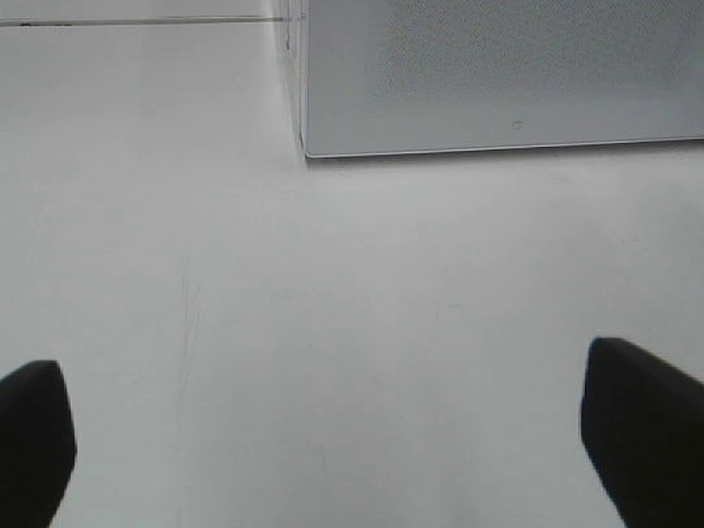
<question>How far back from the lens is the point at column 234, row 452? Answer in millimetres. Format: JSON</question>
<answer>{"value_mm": 378}</answer>
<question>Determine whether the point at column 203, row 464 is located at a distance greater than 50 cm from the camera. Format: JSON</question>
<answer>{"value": false}</answer>
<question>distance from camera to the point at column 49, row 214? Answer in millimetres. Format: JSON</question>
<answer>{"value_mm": 495}</answer>
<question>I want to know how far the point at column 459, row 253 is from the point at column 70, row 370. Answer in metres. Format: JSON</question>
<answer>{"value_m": 0.278}</answer>
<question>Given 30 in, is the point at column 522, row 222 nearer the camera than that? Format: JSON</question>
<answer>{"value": true}</answer>
